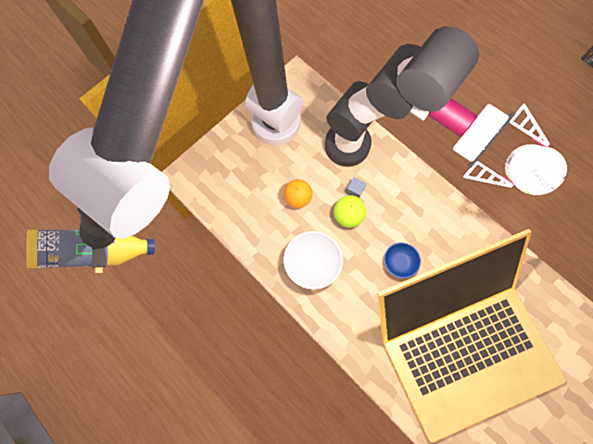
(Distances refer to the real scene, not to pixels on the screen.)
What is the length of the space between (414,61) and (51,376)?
1832mm

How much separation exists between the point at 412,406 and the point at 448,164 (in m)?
1.333

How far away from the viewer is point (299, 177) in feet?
3.566

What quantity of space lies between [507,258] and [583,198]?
135.6 cm

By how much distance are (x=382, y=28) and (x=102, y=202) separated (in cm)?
208.8

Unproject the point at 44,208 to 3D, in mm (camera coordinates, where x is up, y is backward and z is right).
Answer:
(62, -1956, -1163)

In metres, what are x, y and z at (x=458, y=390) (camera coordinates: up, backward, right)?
(-0.356, -0.935, 0.339)

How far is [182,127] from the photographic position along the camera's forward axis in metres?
1.396

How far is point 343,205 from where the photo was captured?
99.6 cm

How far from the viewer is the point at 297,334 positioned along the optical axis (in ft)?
5.888

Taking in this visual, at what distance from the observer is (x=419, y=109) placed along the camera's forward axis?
75.3 centimetres

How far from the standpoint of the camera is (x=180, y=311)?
5.980 feet

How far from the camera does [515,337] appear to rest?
965 mm

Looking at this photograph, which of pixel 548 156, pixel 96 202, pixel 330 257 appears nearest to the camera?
pixel 96 202

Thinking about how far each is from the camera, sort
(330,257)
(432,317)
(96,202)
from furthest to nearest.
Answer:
1. (330,257)
2. (432,317)
3. (96,202)

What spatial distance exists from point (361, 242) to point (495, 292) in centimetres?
30.6

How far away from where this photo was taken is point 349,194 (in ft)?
3.497

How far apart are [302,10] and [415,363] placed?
1.921 metres

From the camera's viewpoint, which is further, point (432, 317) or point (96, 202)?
point (432, 317)

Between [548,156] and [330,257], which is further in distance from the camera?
[330,257]

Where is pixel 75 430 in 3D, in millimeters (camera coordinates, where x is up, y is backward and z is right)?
(-829, -1692, -878)

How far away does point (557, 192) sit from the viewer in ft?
6.435
